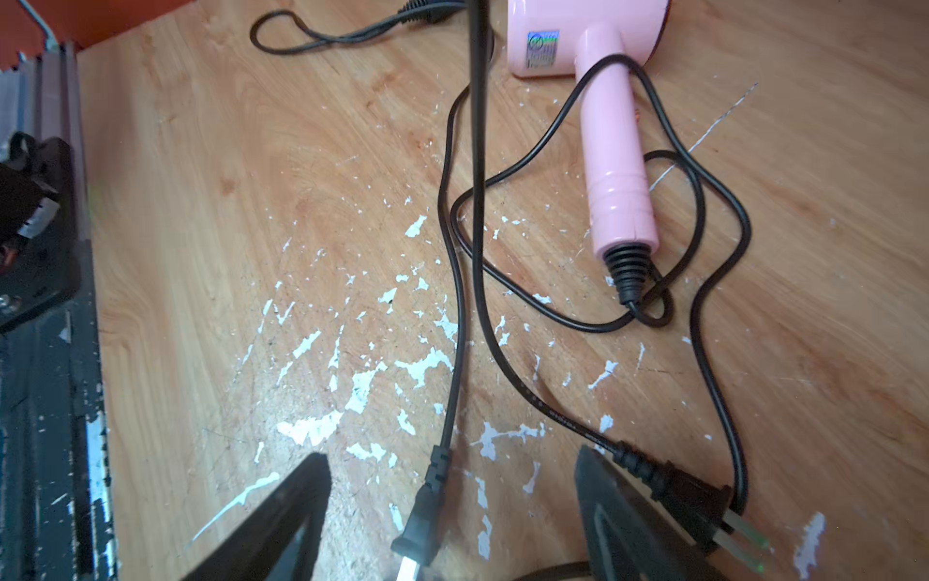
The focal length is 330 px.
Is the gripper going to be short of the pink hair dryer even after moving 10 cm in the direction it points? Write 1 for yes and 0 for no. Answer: 1
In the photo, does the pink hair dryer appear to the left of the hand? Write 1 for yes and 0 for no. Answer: 0
